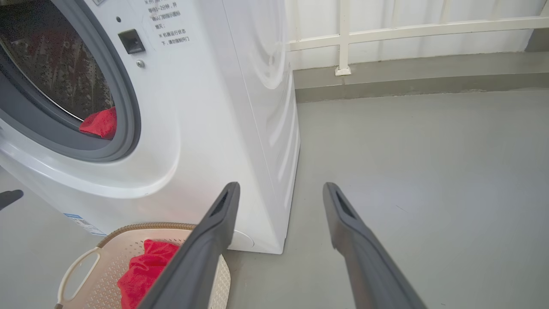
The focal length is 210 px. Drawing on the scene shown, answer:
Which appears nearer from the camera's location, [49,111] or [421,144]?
[49,111]

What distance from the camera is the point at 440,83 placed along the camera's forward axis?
835 millimetres

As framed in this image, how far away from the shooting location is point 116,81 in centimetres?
24.6

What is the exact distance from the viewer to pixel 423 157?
62.5 centimetres

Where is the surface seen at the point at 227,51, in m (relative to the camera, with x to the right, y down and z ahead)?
(-0.049, -0.127, 0.216)

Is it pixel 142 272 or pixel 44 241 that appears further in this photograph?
pixel 44 241

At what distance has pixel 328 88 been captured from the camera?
0.947 metres

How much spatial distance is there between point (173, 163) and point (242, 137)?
5.18 inches

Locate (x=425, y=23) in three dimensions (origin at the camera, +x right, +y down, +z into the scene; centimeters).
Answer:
(63.5, -62.9, 84.5)

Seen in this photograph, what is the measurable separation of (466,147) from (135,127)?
84.7 cm

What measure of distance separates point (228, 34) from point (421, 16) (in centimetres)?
102.3

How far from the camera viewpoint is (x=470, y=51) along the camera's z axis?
915 millimetres

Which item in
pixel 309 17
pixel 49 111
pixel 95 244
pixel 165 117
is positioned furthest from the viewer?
pixel 309 17

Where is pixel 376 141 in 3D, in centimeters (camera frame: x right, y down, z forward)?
(35.2, -10.9, 71.8)

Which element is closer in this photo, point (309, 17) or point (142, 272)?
point (142, 272)

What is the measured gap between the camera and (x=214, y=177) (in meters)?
0.314

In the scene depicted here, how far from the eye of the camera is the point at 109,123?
0.379 metres

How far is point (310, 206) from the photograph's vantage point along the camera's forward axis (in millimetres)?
574

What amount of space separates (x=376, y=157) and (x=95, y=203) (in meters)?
0.755

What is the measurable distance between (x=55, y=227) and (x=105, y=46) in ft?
2.705

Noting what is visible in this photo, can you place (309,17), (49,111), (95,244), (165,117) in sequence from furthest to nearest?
(309,17)
(95,244)
(49,111)
(165,117)

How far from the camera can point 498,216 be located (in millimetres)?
455

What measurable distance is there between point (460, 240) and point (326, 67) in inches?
37.38
